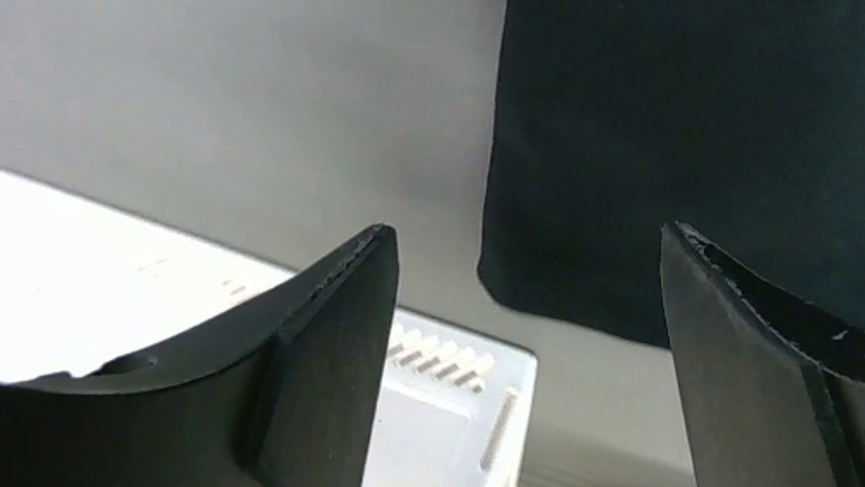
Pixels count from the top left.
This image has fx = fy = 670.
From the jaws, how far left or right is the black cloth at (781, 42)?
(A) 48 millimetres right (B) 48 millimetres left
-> A
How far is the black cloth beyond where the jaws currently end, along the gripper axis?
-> 16 millimetres
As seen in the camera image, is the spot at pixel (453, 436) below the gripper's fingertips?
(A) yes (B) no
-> A
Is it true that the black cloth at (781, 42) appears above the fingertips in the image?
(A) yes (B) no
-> A
